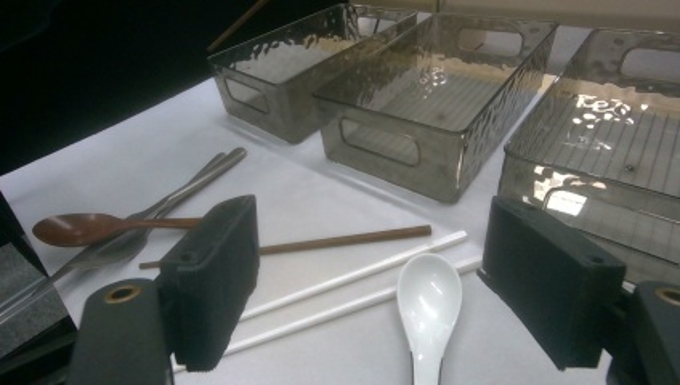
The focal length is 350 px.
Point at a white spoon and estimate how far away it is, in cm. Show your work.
Location: (429, 287)
Opposite edges: (401, 319), (456, 319)
Size in pixels = 456 - 401 = 55 px
Actual size ~ 3.4 cm
Depth = focal length * actual size / size in pixels = 350 * 3.4 / 55 = 21.6 cm
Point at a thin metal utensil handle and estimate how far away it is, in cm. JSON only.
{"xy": [223, 162], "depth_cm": 39.1}
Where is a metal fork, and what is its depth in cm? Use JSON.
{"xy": [119, 249], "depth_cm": 31.6}
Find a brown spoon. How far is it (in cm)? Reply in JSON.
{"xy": [66, 230], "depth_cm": 30.0}
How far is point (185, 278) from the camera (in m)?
0.06
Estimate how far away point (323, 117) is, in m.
0.34
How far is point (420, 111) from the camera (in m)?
0.43
